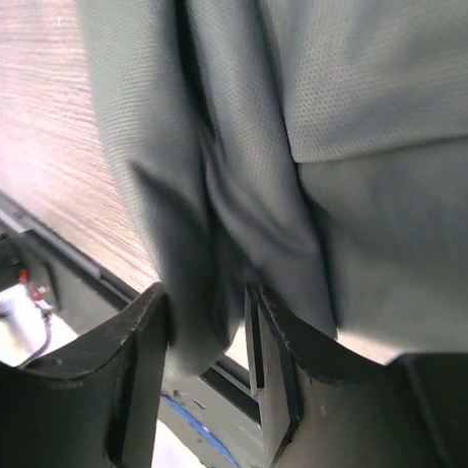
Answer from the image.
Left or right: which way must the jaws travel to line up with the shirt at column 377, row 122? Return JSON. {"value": "right"}
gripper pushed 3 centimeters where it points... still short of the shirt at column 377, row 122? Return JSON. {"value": false}
